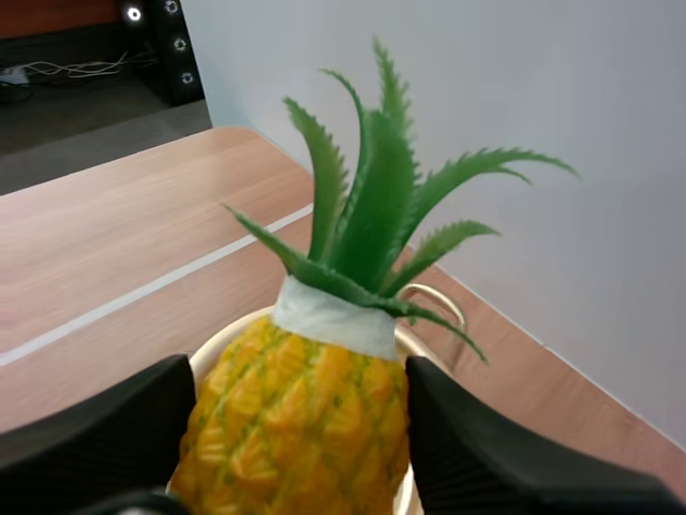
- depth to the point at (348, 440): 8.8 centimetres
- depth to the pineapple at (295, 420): 8.5 centimetres
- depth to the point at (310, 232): 43.5 centimetres
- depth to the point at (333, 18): 36.6 centimetres
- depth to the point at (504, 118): 28.3 centimetres
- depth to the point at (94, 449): 7.5 centimetres
